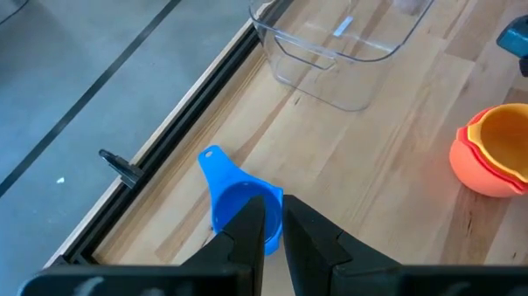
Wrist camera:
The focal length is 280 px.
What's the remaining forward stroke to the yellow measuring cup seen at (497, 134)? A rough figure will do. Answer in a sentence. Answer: Along the gripper's pointing direction, the yellow measuring cup seen at (497, 134) lies ahead of the fingertips by 0.17 metres.
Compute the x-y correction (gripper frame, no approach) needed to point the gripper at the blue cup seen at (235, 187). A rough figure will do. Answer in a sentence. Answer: The sideways and vertical offset from the gripper's axis to the blue cup seen at (235, 187) is 0.03 metres left and 0.08 metres down.
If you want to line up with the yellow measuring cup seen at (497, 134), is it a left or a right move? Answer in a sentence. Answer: Aligning the TCP with the yellow measuring cup seen at (497, 134) requires a shift to the right.
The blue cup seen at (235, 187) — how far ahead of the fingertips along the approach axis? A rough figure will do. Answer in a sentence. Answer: The fingertips would draw even with the blue cup seen at (235, 187) after a forward move of 0.18 metres.
